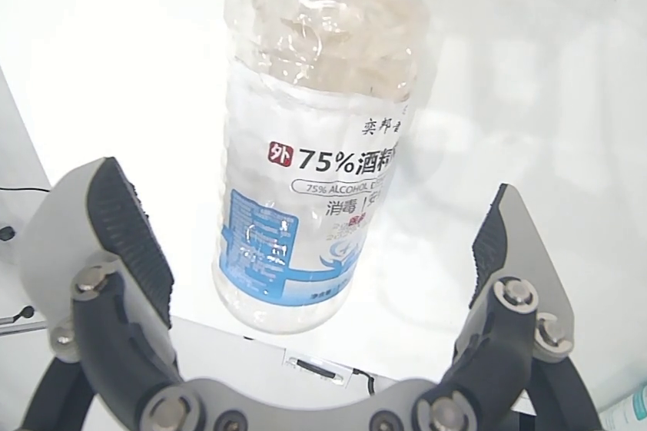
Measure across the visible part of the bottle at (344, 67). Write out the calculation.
Physical span ~ 5.7 cm
Endpoints: (231, 62), (417, 71)
Span in pixels = sqrt((417 - 231)**2 + (71 - 62)**2) = 186 px
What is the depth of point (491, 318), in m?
0.080
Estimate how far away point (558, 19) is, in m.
0.125
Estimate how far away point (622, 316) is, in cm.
17.9
